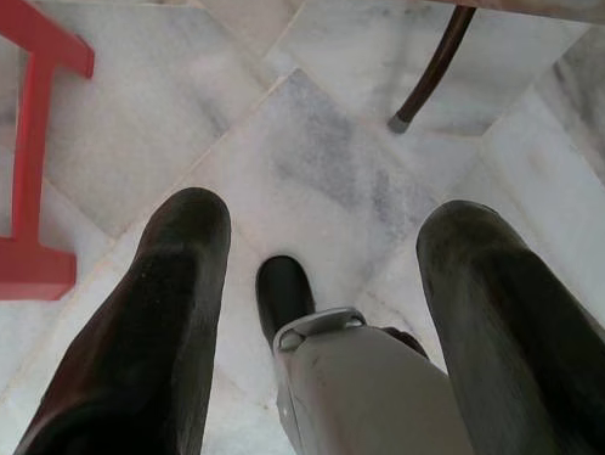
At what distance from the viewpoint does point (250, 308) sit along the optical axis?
655mm

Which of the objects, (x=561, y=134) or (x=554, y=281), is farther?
(x=561, y=134)

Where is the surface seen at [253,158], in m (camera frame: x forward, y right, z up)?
(0.658, -0.067, 0.092)

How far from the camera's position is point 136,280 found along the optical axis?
0.069m

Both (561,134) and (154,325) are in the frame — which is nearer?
(154,325)

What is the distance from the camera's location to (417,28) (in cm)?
68.1

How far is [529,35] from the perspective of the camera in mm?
701

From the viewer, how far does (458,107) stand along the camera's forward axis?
68.9cm

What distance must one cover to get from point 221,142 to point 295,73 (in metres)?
0.139

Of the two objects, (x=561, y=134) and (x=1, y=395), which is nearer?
(x=1, y=395)

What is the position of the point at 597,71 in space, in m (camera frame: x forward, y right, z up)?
(0.712, 0.430, 0.228)

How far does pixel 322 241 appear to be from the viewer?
2.183 feet

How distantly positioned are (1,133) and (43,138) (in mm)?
128

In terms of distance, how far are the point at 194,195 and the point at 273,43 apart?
2.014 ft

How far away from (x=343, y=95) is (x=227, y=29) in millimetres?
181

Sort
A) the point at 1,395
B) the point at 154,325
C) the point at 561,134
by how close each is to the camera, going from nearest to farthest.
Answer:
the point at 154,325 < the point at 1,395 < the point at 561,134

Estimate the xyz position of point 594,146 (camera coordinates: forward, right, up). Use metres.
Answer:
(0.711, 0.422, 0.117)

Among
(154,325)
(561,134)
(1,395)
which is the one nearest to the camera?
(154,325)

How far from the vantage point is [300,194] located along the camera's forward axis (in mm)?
664

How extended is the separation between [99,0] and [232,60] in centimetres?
19.8

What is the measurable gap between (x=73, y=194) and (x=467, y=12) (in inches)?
20.50

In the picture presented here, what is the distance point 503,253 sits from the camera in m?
0.080

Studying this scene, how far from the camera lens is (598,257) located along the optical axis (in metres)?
0.712
